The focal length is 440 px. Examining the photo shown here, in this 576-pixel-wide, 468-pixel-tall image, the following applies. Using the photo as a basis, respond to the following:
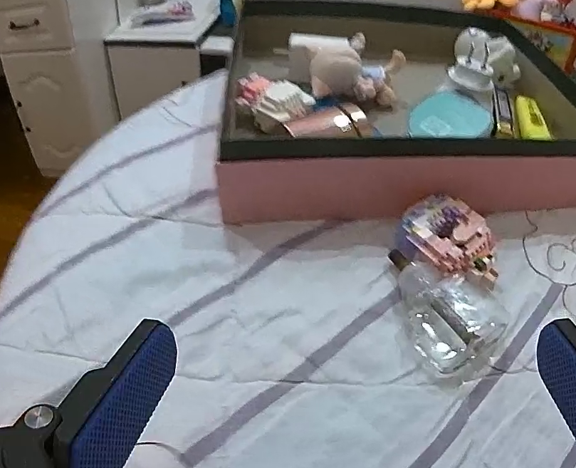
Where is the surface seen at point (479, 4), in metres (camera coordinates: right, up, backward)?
(0.536, 0.658, -1.050)

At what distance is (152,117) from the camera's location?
33.6 centimetres

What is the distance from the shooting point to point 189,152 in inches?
12.03

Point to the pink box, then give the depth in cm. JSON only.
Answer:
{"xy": [421, 187], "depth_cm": 25.2}

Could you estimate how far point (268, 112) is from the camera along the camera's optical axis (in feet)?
0.986

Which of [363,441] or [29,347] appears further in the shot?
[29,347]

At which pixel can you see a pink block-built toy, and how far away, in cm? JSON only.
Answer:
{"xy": [448, 236], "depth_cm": 23.2}

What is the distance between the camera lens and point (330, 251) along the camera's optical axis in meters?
0.249

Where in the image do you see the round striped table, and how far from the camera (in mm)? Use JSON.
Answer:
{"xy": [236, 369], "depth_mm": 199}

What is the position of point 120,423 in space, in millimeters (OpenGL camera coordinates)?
(-37, -41, -84)

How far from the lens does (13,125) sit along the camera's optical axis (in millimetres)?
1560

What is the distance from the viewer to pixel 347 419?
182 millimetres

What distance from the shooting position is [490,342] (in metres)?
0.208

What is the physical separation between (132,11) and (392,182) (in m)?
1.313

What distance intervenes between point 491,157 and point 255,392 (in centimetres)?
18.5

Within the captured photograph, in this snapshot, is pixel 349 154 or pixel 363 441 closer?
pixel 363 441

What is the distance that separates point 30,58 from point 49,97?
136 mm

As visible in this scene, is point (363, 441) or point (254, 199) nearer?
point (363, 441)

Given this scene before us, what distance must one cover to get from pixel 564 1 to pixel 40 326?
1569mm

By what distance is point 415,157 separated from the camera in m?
0.235

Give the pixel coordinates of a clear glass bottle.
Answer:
(451,323)
